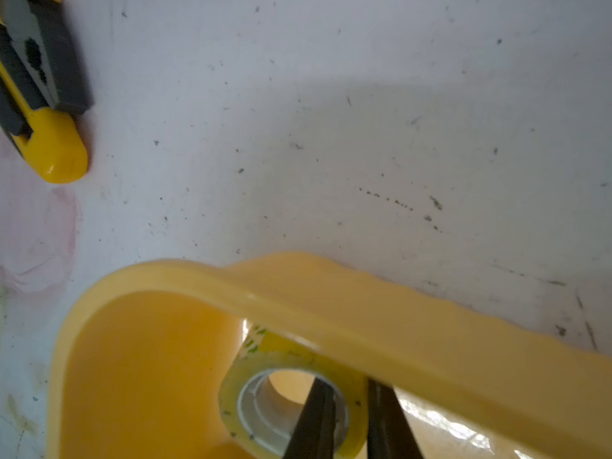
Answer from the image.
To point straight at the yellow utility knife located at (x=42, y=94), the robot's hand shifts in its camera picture up.
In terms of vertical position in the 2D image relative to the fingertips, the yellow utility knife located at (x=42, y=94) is further up.
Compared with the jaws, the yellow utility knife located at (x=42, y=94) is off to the left.
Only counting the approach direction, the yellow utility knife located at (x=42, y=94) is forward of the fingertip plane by 9 centimetres.
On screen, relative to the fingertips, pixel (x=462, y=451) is lower.
